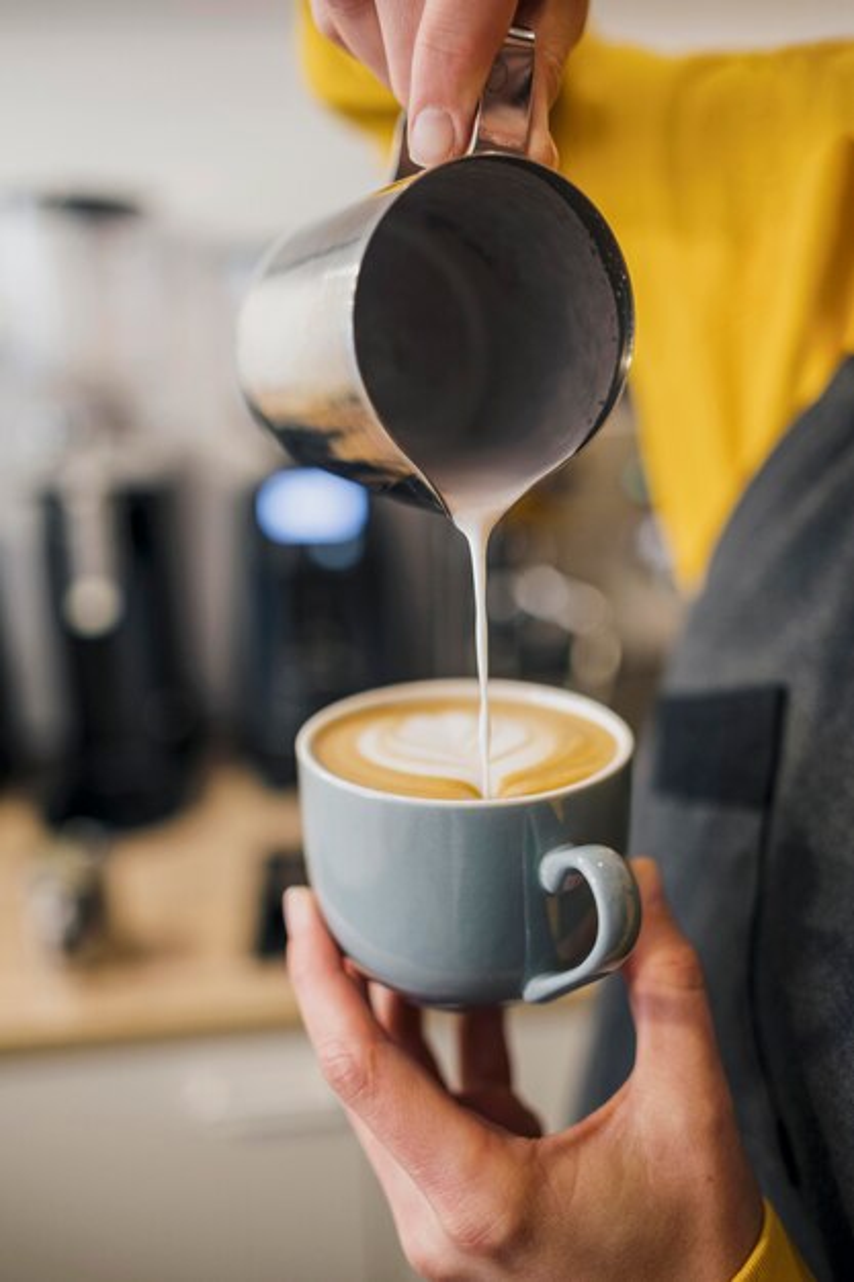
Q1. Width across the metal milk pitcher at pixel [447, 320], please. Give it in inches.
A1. A grasp on the metal milk pitcher at pixel [447, 320] requires a jaw opening of about 3.9in.

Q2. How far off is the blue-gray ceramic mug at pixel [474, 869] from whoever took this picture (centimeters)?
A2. The camera is separated from the blue-gray ceramic mug at pixel [474, 869] by 48.8cm.

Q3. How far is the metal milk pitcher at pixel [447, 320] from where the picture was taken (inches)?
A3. From where the picture was taken, the metal milk pitcher at pixel [447, 320] is about 20.4in away.

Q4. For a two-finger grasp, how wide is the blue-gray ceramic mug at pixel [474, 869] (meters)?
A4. The physical width of the blue-gray ceramic mug at pixel [474, 869] comes out to 0.097m.

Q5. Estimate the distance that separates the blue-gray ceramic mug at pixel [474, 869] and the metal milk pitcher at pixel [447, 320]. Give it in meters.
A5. Measured point to point, the blue-gray ceramic mug at pixel [474, 869] and the metal milk pitcher at pixel [447, 320] are 0.171m apart.

